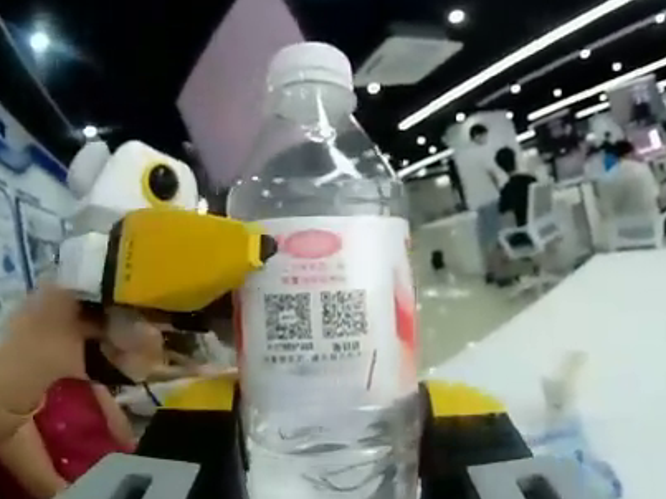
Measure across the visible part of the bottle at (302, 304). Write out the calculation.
Physical size ≈ 4.8 cm
Opposite edges: (236, 309), (414, 298)
Size in the image = √((414 - 236)² + (309 - 298)²) = 178 px
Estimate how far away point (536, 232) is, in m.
2.493
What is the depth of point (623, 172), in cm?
178.8
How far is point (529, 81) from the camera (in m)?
4.656
